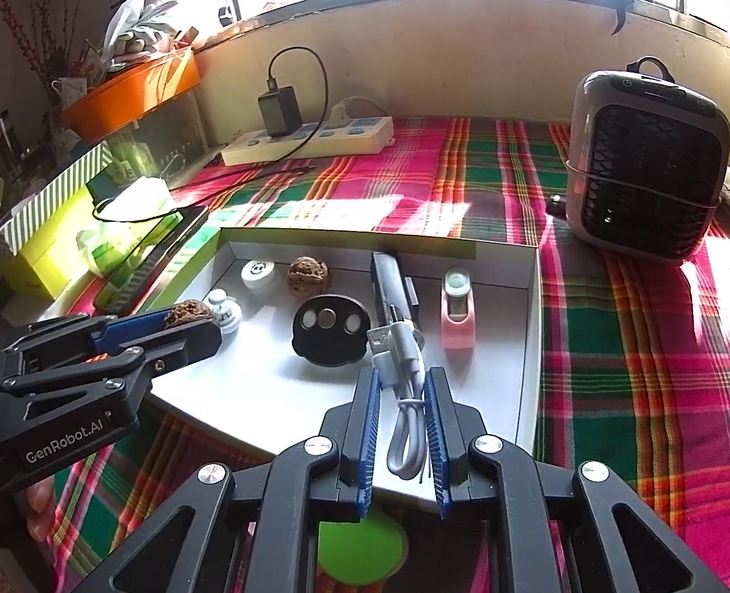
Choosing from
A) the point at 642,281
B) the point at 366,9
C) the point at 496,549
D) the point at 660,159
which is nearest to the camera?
the point at 496,549

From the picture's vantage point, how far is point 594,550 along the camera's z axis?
41mm

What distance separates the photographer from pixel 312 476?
71 millimetres

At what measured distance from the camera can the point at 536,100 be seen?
39.7cm

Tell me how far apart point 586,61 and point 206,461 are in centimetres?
58.8

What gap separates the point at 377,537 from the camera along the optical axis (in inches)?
4.21

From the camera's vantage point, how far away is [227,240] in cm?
28.1

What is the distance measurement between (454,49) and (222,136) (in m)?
0.454

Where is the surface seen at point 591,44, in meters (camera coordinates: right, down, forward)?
(0.295, -0.342, 0.302)

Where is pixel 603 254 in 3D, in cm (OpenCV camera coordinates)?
(17.8, -3.1, 21.8)

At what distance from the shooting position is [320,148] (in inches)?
16.47

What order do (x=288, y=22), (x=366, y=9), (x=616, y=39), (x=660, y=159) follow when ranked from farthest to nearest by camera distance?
(x=288, y=22), (x=366, y=9), (x=616, y=39), (x=660, y=159)

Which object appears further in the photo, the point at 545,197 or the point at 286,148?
the point at 286,148

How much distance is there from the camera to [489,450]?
2.84 inches

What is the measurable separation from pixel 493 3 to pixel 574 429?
0.495m

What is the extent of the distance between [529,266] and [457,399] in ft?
0.301

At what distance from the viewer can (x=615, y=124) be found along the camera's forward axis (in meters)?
0.153

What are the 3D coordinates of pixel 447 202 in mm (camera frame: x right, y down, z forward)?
(73, -83, 297)

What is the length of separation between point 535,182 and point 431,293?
0.186 metres

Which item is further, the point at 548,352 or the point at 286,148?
the point at 286,148

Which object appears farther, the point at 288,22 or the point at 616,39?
the point at 288,22

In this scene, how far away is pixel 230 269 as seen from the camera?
0.285 metres

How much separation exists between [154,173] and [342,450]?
58.9cm
